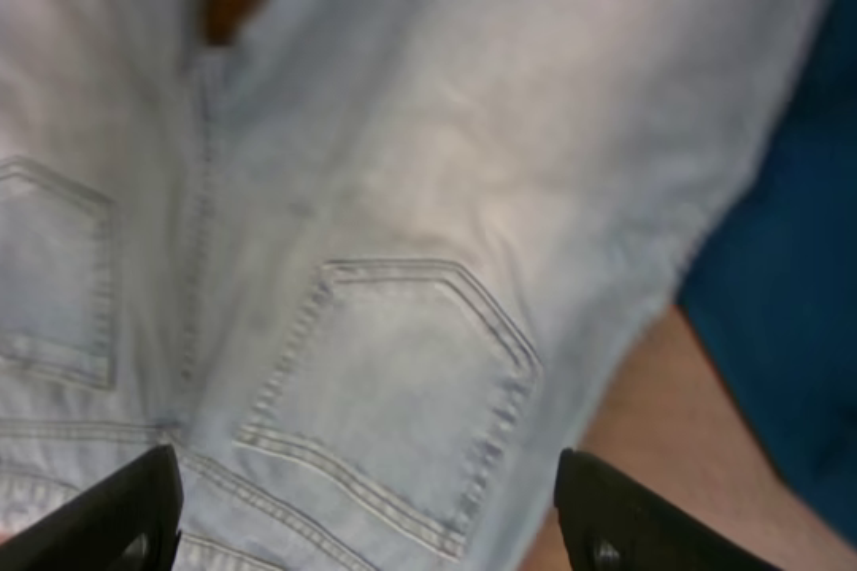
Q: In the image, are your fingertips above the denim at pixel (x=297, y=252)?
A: no
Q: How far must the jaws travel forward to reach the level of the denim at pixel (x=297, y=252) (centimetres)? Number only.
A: 19.2
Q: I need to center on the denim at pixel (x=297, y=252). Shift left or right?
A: left
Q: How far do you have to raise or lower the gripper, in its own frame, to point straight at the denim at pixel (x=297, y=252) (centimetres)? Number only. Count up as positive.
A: -3.1
